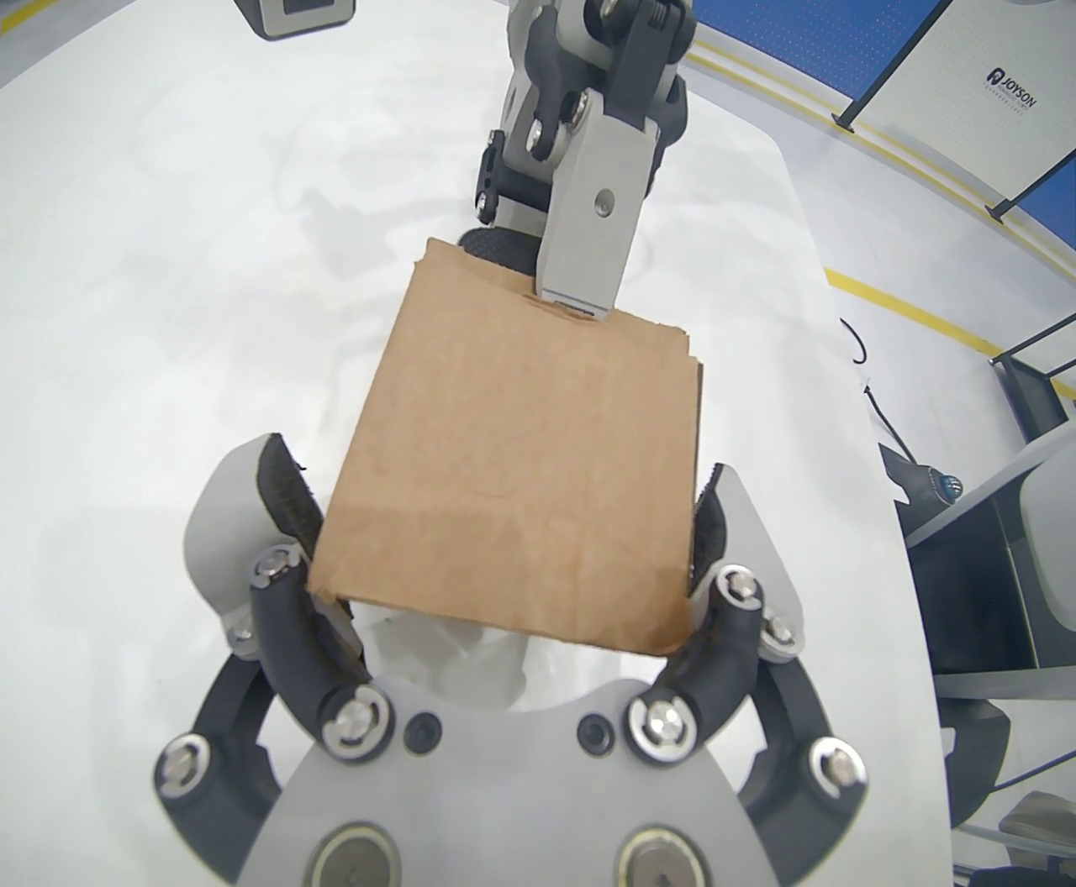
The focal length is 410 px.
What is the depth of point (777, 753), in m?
0.066
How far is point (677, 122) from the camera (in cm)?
11.1
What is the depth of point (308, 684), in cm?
6.1
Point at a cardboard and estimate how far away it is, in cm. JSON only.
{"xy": [517, 481], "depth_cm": 9.0}
